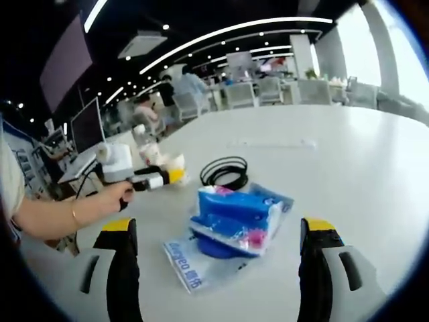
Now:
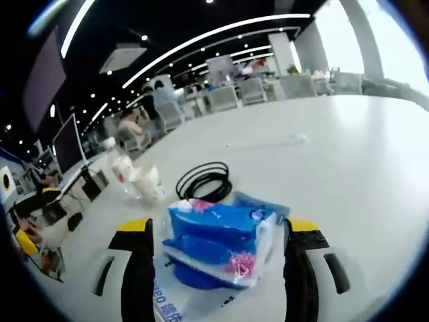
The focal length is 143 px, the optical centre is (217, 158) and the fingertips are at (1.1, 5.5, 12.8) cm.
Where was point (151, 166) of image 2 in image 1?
[178, 154]
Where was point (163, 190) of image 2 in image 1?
[187, 175]
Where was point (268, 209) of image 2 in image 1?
[277, 199]
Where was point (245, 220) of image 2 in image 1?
[260, 204]
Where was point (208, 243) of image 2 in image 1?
[228, 220]
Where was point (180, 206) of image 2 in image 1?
[207, 190]
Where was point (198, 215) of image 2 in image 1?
[221, 197]
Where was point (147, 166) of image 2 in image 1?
[174, 154]
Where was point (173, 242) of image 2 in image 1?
[199, 218]
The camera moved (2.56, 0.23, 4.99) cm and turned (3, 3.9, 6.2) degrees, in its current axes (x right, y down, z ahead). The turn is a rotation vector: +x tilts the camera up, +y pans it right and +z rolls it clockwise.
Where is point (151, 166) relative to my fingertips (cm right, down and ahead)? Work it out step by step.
Match in image 1: (178, 154)
Lens distortion: too large to triangulate
Depth ≈ 29.4 cm
Right of the camera ≈ -14.6 cm
Down from the camera ≈ 1.8 cm
Offset = (right, down, depth) − fingertips = (-14.6, 1.8, 29.4) − (1.1, 5.5, 12.8) = (-15.7, -3.7, 16.6) cm
Is that point where the fingertips would close? no
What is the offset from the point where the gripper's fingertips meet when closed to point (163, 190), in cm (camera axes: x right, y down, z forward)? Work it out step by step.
Match in image 1: (187, 175)
Lens distortion: too large to triangulate
Depth ≈ 29.6 cm
Right of the camera ≈ -12.0 cm
Down from the camera ≈ 7.1 cm
Offset = (right, down, depth) − fingertips = (-12.0, 7.1, 29.6) − (1.1, 5.5, 12.8) = (-13.1, 1.6, 16.8) cm
Is that point where the fingertips would close? no
